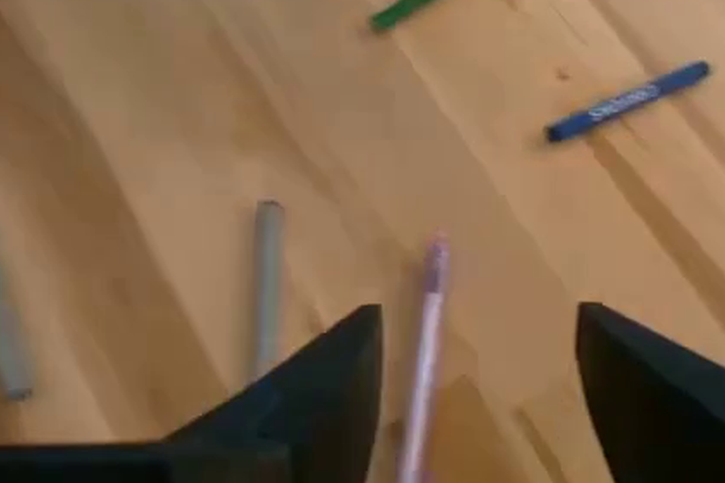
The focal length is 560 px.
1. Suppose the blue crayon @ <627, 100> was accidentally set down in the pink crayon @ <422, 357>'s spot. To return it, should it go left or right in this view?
Right
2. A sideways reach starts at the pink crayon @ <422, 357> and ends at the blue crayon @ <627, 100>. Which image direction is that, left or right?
Right
